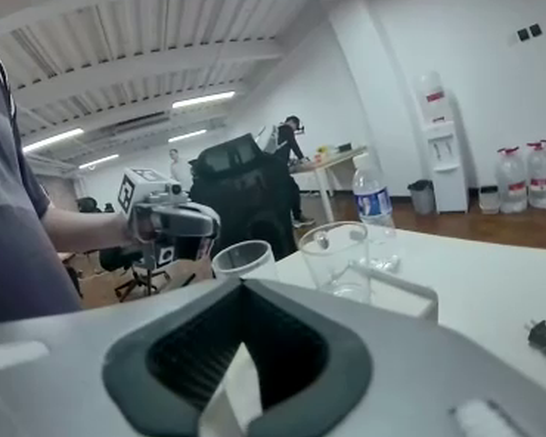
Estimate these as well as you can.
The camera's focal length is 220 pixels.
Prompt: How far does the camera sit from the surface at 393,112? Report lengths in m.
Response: Somewhere near 2.117 m.

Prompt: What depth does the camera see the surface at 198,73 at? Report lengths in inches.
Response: Roughly 127.5 in from the viewpoint.

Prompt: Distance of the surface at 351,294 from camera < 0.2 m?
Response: No

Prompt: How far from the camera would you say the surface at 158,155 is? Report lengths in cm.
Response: Roughly 424.8 cm from the viewpoint.

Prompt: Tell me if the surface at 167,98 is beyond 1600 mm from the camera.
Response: Yes

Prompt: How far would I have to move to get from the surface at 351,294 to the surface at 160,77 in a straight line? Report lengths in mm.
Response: Best guess: 4061 mm.

